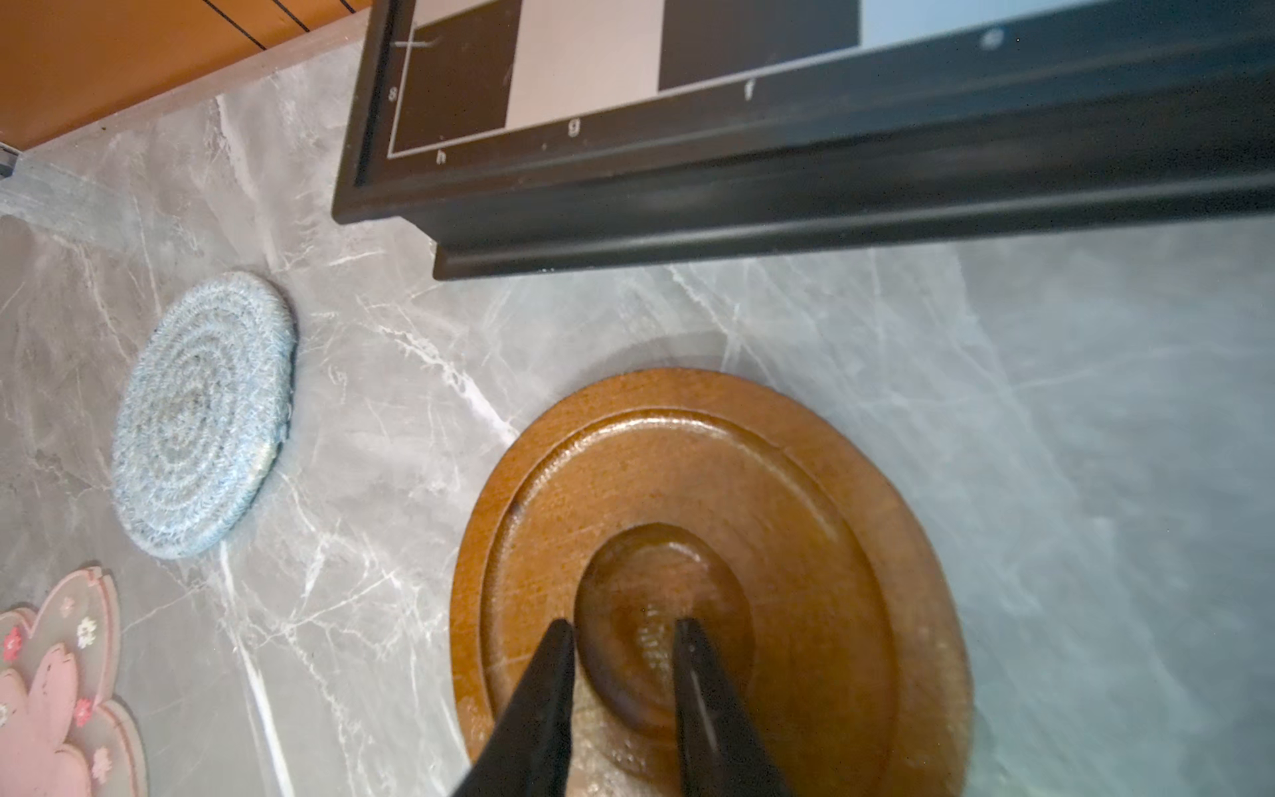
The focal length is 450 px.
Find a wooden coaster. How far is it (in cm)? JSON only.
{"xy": [679, 496], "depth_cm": 10.1}
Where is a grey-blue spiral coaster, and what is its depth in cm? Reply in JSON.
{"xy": [206, 410], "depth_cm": 17.6}
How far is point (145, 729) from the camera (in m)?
0.164
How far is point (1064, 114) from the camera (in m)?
0.070
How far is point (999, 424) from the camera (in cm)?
8.9
